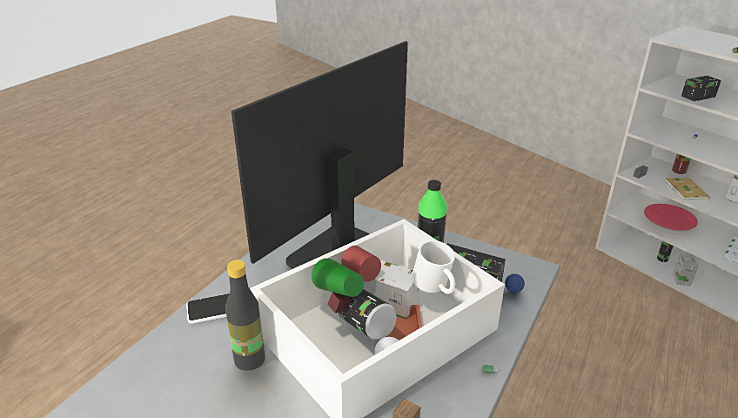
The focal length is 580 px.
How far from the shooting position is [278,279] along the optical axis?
3.811 feet

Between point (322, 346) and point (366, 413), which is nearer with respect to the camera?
point (366, 413)

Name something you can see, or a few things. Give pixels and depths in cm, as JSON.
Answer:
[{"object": "cylinder", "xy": [361, 262], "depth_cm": 117.5}, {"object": "block", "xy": [338, 302], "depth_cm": 112.3}, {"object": "mug", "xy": [433, 273], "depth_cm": 116.0}, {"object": "bottle", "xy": [244, 320], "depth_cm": 105.0}]

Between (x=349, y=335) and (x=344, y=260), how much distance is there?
15.3 cm

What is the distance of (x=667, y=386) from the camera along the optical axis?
225.2cm

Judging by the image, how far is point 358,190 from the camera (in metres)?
1.404

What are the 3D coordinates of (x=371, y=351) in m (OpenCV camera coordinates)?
(0.004, 0.282, 1.157)

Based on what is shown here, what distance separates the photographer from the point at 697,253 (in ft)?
8.524

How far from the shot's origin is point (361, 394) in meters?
0.993

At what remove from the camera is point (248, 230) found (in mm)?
1137

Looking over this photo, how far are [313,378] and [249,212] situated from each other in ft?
1.089

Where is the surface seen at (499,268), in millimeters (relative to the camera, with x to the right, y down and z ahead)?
(284, 129, 1265)

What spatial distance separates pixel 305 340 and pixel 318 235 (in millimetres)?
509

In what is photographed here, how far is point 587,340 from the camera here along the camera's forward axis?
8.067 feet

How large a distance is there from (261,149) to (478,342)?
0.577 meters

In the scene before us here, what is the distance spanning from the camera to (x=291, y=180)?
1190 millimetres

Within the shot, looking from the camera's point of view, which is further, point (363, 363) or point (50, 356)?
point (50, 356)

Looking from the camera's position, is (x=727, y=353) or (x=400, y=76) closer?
(x=400, y=76)
